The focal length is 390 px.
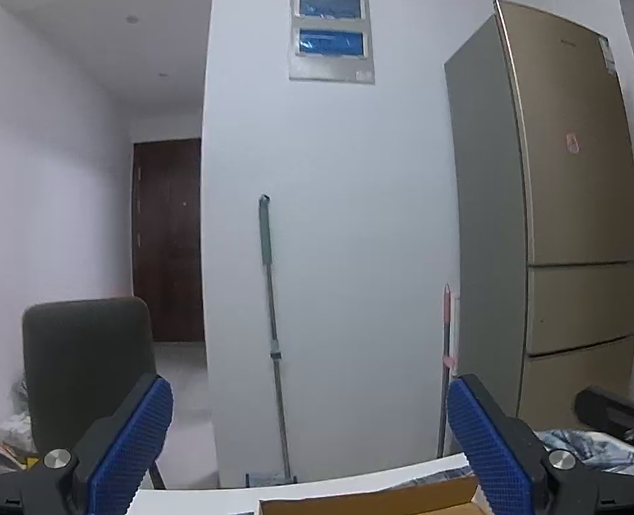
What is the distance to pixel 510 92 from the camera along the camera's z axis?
0.97m

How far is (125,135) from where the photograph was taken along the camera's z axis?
3.60 metres

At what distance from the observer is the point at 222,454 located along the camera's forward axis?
4.443 feet

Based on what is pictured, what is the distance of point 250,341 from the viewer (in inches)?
53.79

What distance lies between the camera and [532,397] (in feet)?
3.17

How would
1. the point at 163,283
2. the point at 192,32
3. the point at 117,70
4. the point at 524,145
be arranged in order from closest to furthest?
the point at 524,145
the point at 192,32
the point at 117,70
the point at 163,283

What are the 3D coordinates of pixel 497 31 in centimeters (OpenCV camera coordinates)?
(55.4, -69.8, 96.7)

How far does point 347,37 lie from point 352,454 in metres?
1.65

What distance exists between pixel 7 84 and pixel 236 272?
5.909 feet

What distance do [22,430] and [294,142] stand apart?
1907mm

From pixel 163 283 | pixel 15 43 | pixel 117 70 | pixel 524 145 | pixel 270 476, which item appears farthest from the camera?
pixel 163 283

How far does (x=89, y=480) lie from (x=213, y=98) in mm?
1463

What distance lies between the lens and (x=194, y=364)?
3.38 m

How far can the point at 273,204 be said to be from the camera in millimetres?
1374

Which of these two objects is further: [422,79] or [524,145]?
[422,79]

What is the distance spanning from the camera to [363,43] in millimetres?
1388

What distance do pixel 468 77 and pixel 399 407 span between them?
4.149ft

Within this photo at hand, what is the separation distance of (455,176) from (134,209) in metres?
3.41

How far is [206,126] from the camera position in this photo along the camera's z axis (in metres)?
1.34

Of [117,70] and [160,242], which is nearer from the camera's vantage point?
[117,70]

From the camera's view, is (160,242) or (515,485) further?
(160,242)

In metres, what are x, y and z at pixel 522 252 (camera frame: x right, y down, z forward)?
(0.580, -0.018, 0.999)

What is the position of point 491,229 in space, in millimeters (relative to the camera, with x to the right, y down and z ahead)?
(562, -93, 1175)
